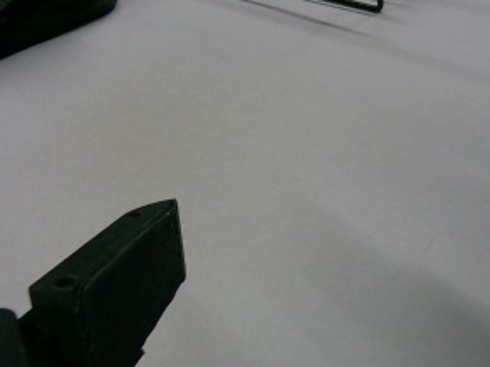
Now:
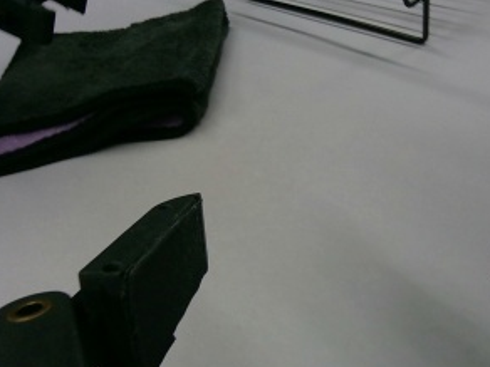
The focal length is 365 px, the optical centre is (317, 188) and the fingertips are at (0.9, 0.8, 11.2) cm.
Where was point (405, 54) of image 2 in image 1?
[360, 22]
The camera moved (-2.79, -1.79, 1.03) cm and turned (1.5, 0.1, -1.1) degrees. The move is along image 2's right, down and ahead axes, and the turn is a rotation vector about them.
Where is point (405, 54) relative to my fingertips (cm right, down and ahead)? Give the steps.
In image 1: (360, 22)
Lens distortion: small
Without the rotation = (360, 22) rotated by (-1.5, -0.1, 1.1) degrees = (362, 34)
Disparity in x = 362 - 405 = -43 px
Pixels from centre = 362 - 317 = 45 px
Depth = (focal length · move right - pixels from centre · move ahead) / disparity = (365 · (-2.79) - 45 · 1.03) / (-43) = (-1018.35 - 46.35) / (-43) = -1064.7 / (-43) = 24.8 cm
Right of the camera = (x - centre x) · depth / focal length = (405 - 317) · 24.8 / 365 = 6.0 cm
Down from the camera = (y - centre y) · depth / focal length = (54 - 188) · 24.8 / 365 = -9.1 cm
From the fingertips = (right, down, depth) - fingertips = (6.0, -9.1, 24.8) - (0.9, 0.8, 11.2) = (5.1, -9.9, 13.6) cm
If I closed now, would that point be between the fingertips? no
